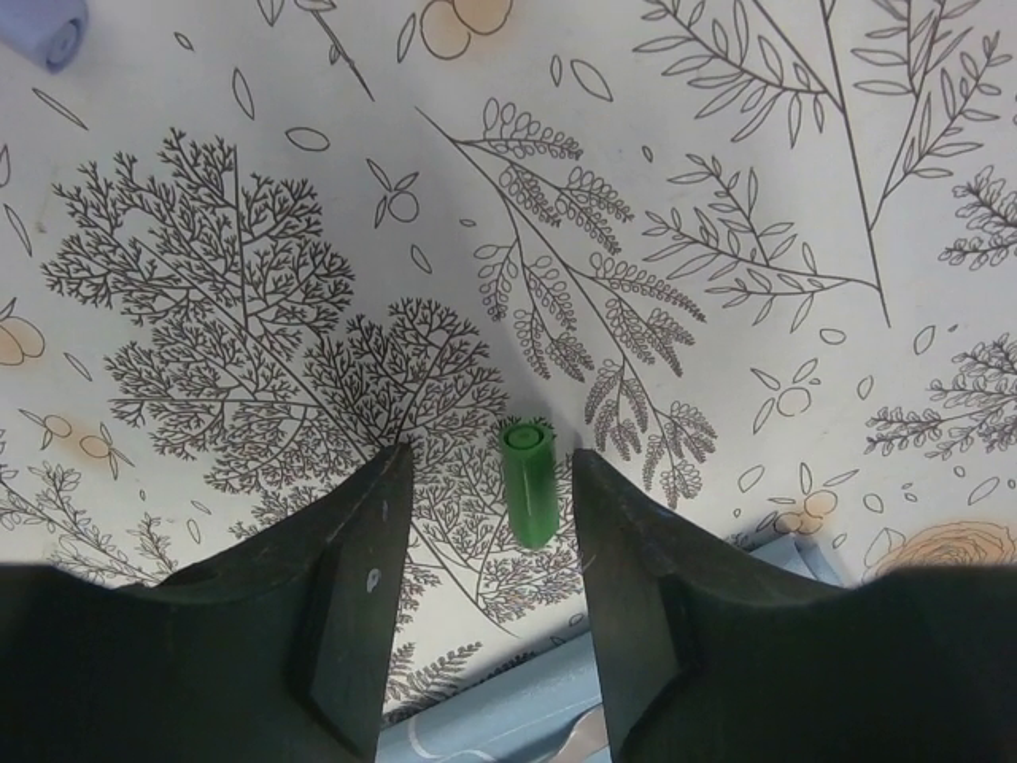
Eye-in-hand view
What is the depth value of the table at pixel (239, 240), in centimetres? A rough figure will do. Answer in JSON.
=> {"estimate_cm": 12}
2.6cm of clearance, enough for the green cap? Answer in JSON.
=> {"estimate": true}
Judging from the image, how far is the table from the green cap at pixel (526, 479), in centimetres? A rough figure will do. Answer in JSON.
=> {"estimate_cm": 8}
